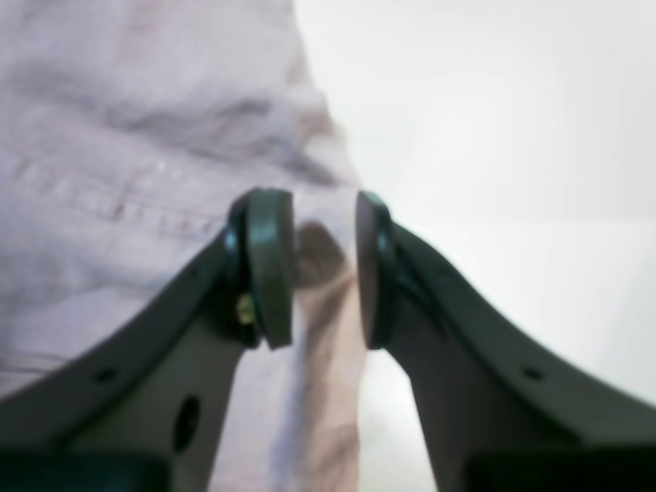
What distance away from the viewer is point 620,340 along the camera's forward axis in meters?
0.15

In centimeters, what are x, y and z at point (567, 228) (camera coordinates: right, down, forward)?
(9.3, -0.7, 14.6)

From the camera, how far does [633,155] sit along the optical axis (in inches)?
5.61

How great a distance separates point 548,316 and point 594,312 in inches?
0.75

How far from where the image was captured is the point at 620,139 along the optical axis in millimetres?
141

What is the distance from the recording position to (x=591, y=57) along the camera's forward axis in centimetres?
13.7

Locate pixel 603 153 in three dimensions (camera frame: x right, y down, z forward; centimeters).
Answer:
(10.4, -3.5, 14.2)

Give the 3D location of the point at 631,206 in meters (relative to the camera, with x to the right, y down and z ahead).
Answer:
(0.118, -0.015, 0.146)

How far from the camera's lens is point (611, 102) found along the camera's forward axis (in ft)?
0.46

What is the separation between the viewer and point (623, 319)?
0.496ft

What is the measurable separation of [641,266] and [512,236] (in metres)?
0.06

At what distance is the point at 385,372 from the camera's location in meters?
0.14

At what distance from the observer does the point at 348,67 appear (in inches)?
5.22

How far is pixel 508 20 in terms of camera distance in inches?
5.30

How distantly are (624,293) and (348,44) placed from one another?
14.4cm
